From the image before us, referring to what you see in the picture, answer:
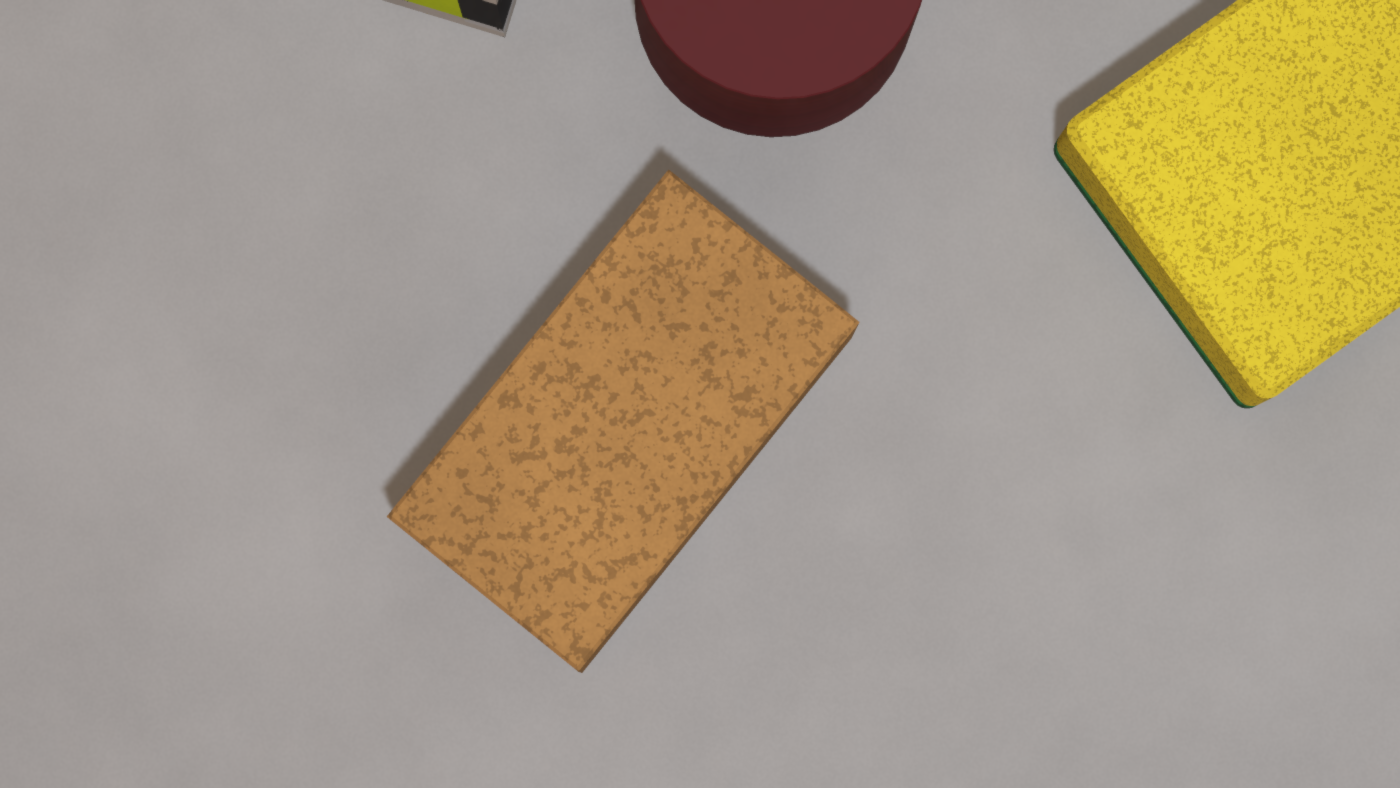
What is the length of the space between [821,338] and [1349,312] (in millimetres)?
111

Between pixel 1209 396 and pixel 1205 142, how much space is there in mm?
60

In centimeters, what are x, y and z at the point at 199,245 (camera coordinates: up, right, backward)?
(3.2, -10.9, -81.2)

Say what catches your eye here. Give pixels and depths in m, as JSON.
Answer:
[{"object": "box", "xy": [624, 421], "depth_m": 0.773}]

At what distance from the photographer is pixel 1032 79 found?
81.6cm

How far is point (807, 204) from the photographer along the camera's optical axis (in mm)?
814

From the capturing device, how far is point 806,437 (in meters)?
0.809

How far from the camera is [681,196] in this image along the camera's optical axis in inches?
30.59

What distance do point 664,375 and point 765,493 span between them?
0.048 meters

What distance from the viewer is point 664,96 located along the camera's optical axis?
81.5 cm

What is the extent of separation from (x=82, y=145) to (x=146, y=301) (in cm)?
3.7

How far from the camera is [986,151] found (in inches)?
32.08

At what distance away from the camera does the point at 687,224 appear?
777 mm

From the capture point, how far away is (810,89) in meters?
0.763

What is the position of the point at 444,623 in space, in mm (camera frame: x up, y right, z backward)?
(-49, -55, -805)
